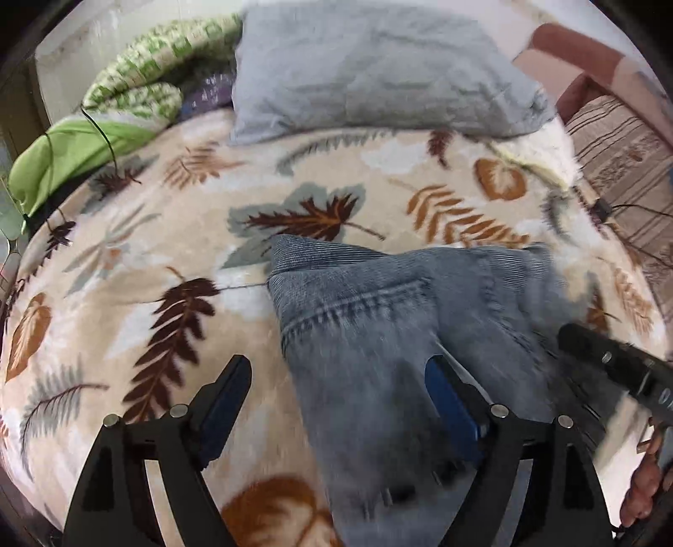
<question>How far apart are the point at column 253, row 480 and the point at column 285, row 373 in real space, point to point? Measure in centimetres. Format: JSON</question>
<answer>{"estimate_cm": 7.6}</answer>
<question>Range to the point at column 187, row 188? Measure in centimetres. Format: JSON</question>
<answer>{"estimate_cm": 28.1}</answer>
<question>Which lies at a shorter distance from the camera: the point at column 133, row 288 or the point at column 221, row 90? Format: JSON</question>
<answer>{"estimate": "point at column 133, row 288"}</answer>
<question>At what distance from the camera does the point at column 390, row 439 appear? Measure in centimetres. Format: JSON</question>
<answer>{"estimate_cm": 10.4}</answer>
